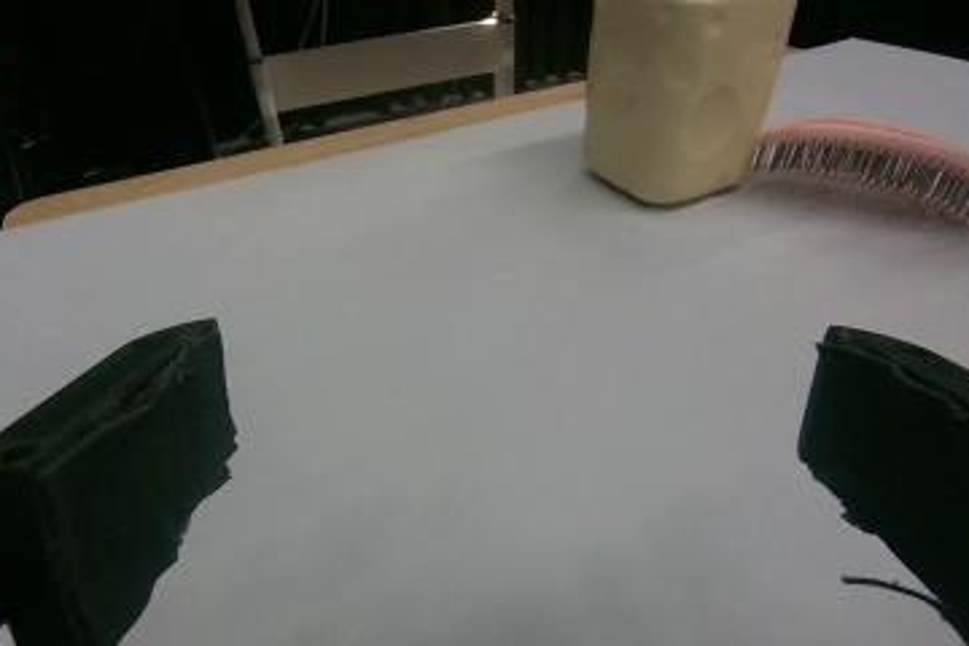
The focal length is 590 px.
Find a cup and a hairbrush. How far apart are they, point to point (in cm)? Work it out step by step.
Cup: at (685, 92), depth ~ 29.4 cm
Hairbrush: at (886, 162), depth ~ 31.4 cm
Difference across the image ~ 12.1 cm
Depth difference = 31.4 - 29.4 = 2.0 cm
Straight-line distance = sqrt(difference across the image**2 + depth difference**2) = sqrt(12.1**2 + 2.0**2) = 12.3 cm
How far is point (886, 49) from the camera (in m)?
0.57
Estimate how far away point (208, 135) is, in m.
1.57
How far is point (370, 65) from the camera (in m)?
1.70
